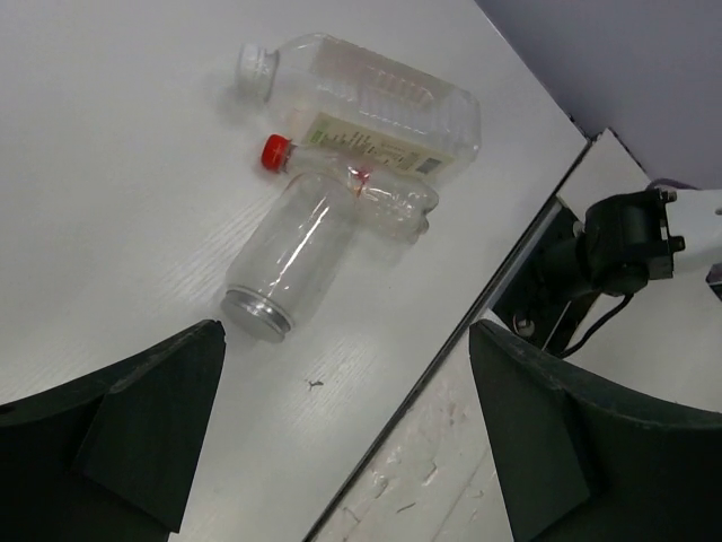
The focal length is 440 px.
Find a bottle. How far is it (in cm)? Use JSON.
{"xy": [332, 93], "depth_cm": 36.4}
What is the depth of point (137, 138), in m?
0.358
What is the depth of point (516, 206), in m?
0.534
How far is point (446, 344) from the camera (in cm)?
44.7
